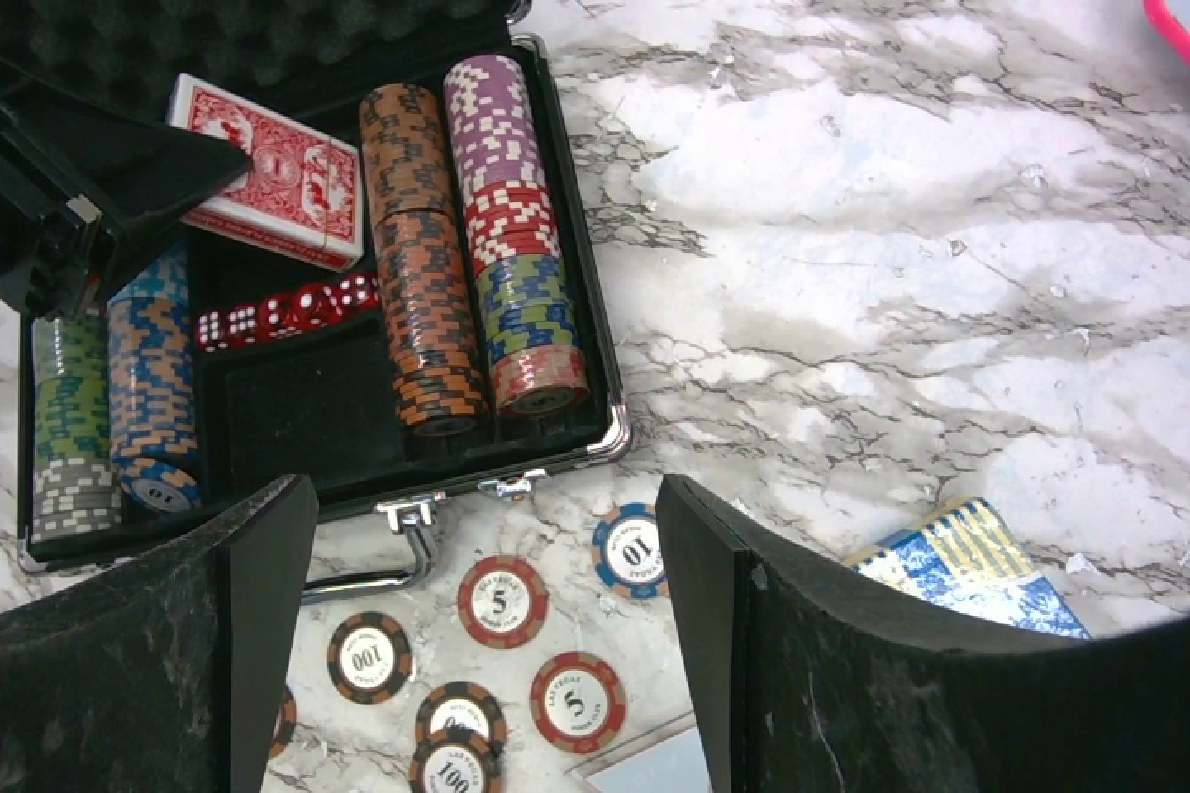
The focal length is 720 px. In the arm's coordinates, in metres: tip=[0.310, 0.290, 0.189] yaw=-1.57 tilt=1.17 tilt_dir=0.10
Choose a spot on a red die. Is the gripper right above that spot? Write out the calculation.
Red die: at (209, 321)
Spot straight below the gripper: (596, 553)
Offset right in the image ≈ -0.182 m
Offset up in the image ≈ 0.113 m
Image right, in the arm's axes = (cos(yaw), sin(yaw)) = (cos(-1.57), sin(-1.57)) = (0.001, -1.000)
Image up, in the arm's axes = (-sin(yaw), cos(yaw)) = (1.000, 0.001)
Move = offset right × image right + offset up × image up = -0.182 × (0.001, -1.000) + 0.113 × (1.000, 0.001) = (0.113, 0.182) m
New position = tip + move = (0.310, 0.290) + (0.113, 0.182) = (0.423, 0.472) m
Distance to move = √(0.113² + 0.182²) = 0.214 m
Lined up (within 0.02 m)? 0.214 ≥ 0.02, so no
